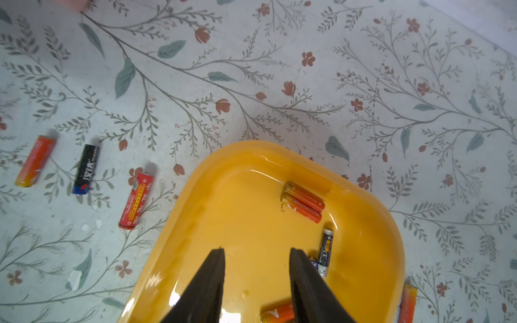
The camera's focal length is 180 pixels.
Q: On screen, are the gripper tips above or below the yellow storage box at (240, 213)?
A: below
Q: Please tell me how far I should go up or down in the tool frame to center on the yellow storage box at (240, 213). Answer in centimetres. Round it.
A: down: 4
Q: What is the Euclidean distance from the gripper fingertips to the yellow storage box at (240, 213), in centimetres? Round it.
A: 9
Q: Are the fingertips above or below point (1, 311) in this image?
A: above
